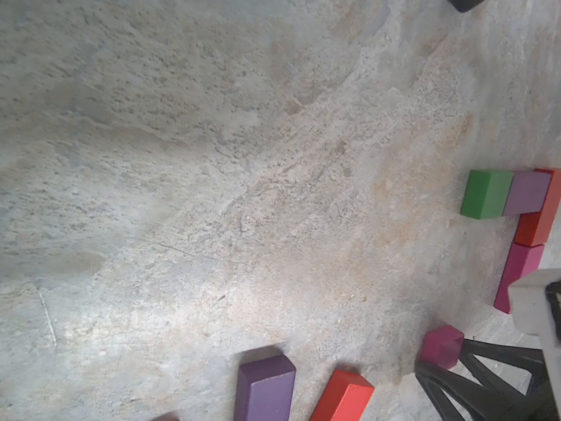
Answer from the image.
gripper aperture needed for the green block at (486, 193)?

around 3.0 cm

